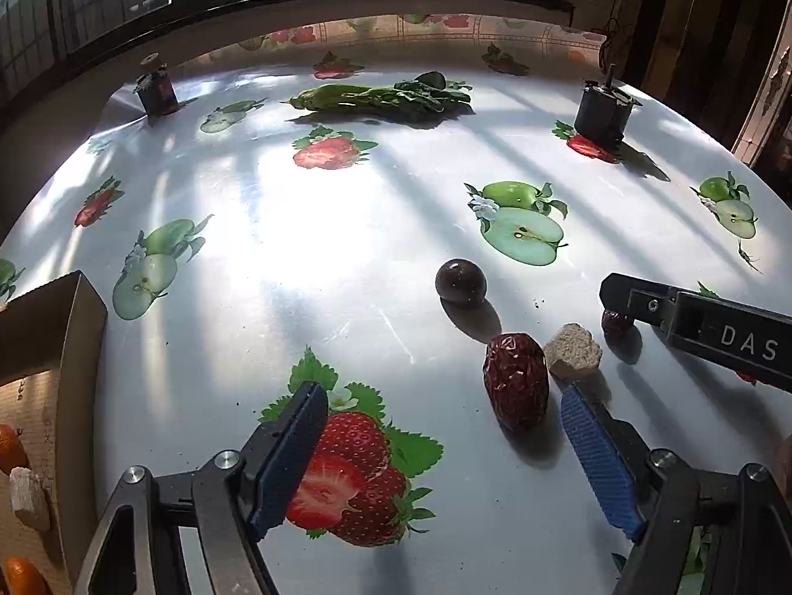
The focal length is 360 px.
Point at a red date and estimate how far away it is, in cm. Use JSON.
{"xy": [515, 380], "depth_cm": 14.3}
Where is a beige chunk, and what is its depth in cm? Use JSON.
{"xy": [574, 351], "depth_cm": 16.2}
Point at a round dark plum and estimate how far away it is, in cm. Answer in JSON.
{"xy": [461, 283], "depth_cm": 18.0}
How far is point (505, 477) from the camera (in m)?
0.137
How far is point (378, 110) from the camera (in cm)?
33.9
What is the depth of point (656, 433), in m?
0.151
